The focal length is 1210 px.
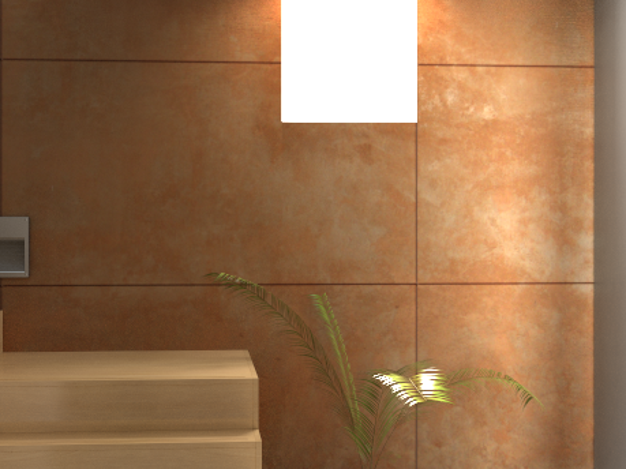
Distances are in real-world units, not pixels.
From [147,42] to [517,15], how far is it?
1.64 meters

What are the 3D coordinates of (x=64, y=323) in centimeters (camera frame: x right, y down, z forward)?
(-107, 38, 522)

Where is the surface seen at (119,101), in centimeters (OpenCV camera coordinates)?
(-84, -58, 523)

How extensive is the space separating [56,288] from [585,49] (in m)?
2.57

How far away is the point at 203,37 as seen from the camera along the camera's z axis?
526cm

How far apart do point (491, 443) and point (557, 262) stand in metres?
0.86

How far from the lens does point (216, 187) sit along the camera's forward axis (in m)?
5.27

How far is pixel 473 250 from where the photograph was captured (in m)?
5.38

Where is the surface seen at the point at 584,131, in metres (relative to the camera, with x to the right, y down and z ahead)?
(1.22, -0.46, 5.42)

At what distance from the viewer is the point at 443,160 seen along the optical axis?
536 centimetres

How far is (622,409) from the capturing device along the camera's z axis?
199 inches

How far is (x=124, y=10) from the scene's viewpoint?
5236mm

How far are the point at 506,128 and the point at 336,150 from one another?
2.53ft

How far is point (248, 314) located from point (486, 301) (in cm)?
106

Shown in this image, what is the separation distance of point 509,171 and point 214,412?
1887 millimetres

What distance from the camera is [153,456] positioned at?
4.01 metres

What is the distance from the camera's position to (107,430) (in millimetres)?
4248

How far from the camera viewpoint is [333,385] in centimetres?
500
